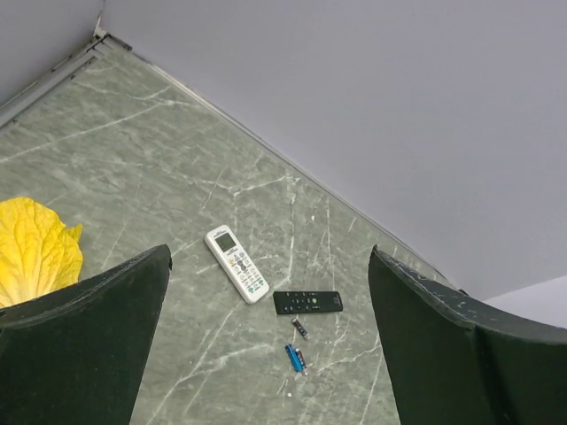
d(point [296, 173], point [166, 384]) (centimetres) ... 50.9
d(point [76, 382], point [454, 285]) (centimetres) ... 111.9
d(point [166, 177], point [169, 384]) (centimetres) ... 31.4
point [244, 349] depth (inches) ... 20.1
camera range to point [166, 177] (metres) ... 0.573
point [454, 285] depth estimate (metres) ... 1.033
